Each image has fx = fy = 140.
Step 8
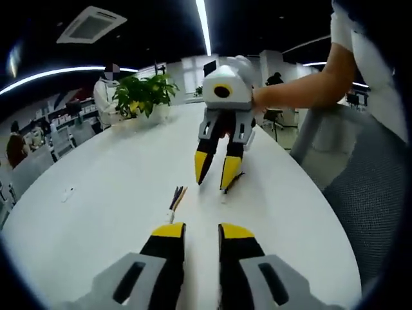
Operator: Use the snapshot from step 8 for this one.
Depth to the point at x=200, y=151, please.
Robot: Around 20.5 cm.
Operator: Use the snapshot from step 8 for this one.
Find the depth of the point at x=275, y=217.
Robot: Around 15.9 cm.
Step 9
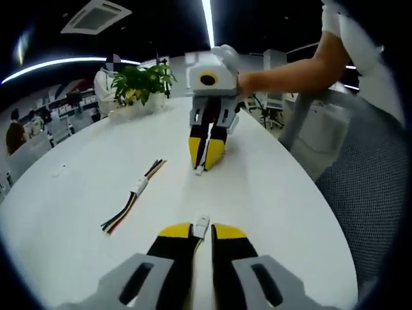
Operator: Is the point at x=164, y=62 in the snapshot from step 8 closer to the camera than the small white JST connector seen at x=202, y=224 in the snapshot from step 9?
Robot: No.
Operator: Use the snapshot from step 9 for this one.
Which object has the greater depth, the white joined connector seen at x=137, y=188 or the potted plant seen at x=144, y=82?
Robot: The potted plant.
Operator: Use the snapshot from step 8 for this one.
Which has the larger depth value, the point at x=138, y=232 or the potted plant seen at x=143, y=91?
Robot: The potted plant seen at x=143, y=91.
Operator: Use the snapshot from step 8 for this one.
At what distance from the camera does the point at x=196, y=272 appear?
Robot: Around 10.8 cm.
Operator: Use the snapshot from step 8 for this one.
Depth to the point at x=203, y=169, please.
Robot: Around 20.1 cm.
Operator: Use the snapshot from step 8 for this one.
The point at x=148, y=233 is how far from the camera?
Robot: Around 15.4 cm.
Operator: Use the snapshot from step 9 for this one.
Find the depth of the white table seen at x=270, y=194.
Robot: Around 15.7 cm.
